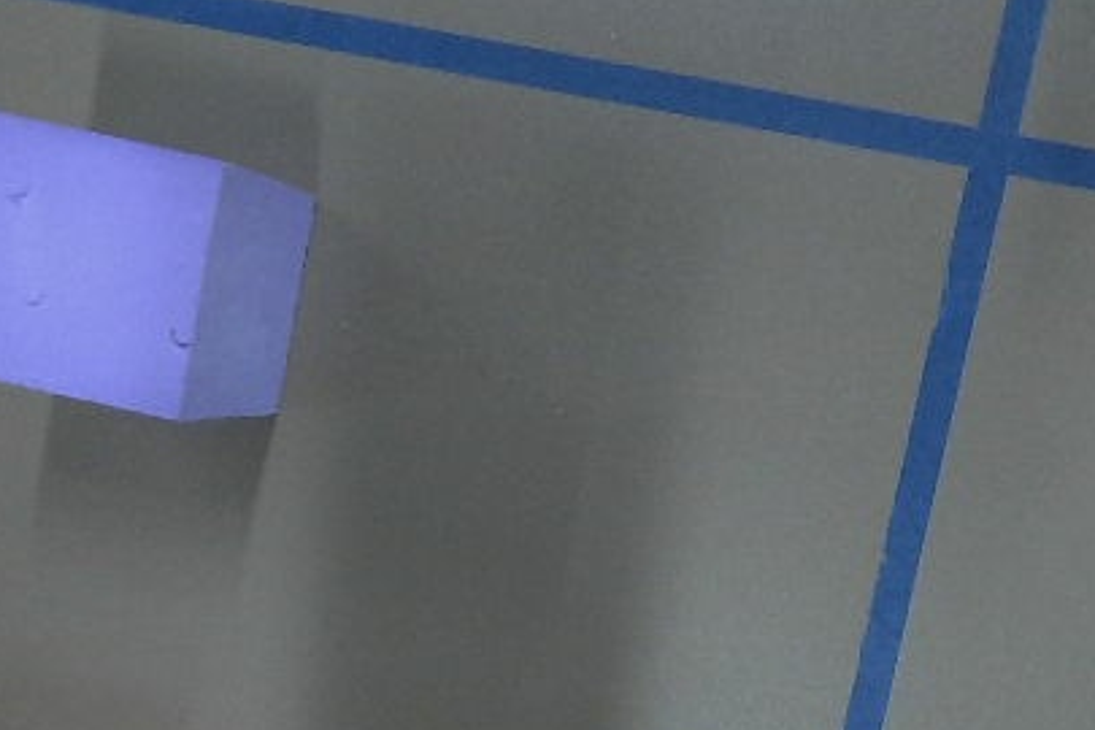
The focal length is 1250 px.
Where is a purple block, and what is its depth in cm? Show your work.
Location: (125, 274)
Edges: (98, 401), (149, 147)
Apparent span = √((149 - 98)² + (401 - 147)²) = 259 px
Actual span ≈ 5.9 cm
Depth = focal length × actual span / apparent span = 1250 × 5.9 / 259 = 28.5 cm
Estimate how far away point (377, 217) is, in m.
0.339
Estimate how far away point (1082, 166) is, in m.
0.320
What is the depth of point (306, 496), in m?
0.346
